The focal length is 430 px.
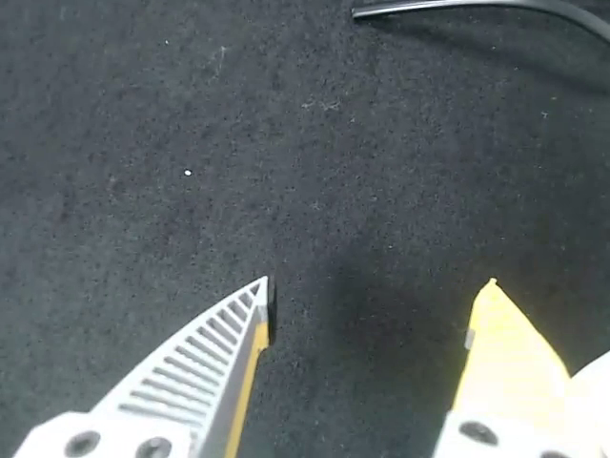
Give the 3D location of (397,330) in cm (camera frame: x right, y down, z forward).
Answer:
(3.7, 3.9, 15.8)

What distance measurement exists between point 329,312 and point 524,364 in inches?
3.02

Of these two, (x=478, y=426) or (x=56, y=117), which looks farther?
(x=56, y=117)

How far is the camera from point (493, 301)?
0.112 metres

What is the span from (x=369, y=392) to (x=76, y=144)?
0.141 m

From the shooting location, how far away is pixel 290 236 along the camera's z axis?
16.0 cm

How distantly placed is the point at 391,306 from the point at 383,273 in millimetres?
12

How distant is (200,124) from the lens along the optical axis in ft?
0.533

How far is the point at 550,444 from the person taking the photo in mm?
69

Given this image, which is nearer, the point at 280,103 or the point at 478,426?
the point at 478,426

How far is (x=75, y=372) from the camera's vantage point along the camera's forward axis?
0.521 ft

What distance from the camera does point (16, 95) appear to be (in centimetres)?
16.4

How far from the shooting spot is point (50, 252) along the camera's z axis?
6.34 inches

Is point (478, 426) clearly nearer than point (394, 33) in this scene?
Yes

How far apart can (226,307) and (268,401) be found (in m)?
0.063

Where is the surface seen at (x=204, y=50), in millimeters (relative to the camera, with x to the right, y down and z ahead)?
(-34, -66, 164)

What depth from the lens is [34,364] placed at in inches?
6.26

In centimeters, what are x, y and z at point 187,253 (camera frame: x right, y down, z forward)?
(-4.0, 1.1, 16.0)

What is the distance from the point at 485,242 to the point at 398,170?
41 mm

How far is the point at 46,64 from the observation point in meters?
0.164
